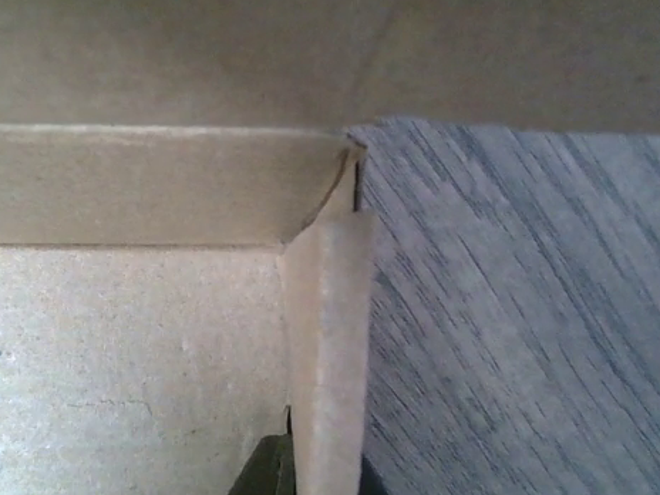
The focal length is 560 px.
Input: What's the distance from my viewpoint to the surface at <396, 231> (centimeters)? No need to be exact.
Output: 11 cm or so.
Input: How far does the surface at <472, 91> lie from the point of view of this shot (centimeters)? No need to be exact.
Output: The camera is 12 cm from the surface at <472, 91>.
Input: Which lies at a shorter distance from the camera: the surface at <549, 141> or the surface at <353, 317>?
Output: That would be the surface at <353, 317>.
